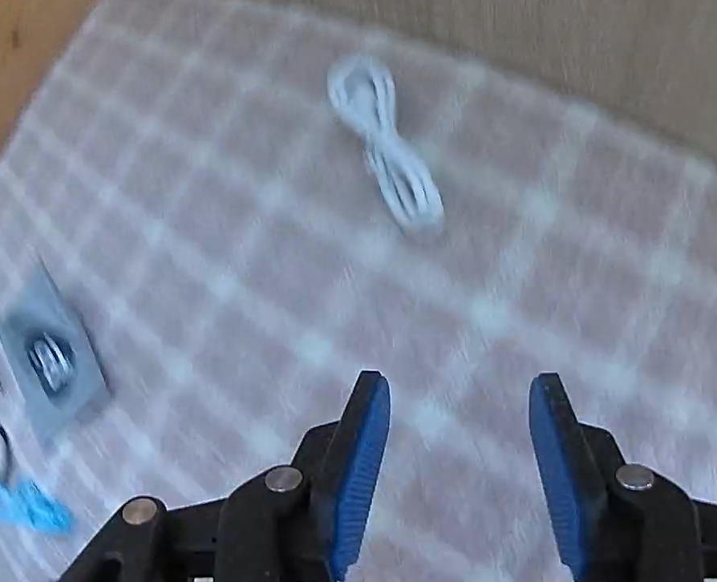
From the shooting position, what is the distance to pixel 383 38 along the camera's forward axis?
206 mm

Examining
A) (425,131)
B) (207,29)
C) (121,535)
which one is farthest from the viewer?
(207,29)

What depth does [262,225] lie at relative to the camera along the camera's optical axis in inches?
8.09

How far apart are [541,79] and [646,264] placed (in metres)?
0.09

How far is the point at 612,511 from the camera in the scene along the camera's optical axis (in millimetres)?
68

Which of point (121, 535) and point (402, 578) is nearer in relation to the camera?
point (121, 535)

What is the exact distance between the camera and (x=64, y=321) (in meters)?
0.23

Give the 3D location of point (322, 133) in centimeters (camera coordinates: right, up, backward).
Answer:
(-1.7, 6.7, -20.6)

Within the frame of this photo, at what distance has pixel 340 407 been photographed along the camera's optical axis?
0.585 ft

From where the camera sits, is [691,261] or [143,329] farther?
[143,329]

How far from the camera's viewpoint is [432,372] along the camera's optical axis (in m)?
0.17

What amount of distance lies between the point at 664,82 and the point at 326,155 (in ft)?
0.45

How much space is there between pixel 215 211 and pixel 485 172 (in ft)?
0.39

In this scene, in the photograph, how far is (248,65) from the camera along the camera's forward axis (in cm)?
23.1

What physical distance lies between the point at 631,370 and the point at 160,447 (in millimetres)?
193

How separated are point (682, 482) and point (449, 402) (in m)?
0.09

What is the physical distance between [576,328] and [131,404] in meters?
0.19

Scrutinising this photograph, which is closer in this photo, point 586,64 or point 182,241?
point 586,64

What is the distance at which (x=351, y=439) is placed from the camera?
9.4cm

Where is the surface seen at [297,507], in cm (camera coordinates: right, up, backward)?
(-1.2, -3.7, -7.9)

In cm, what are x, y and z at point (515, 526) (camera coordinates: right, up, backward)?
(5.0, -8.2, -15.0)

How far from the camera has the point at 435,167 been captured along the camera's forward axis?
18.5cm

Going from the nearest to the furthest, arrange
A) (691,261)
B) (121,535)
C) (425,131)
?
(121,535), (691,261), (425,131)
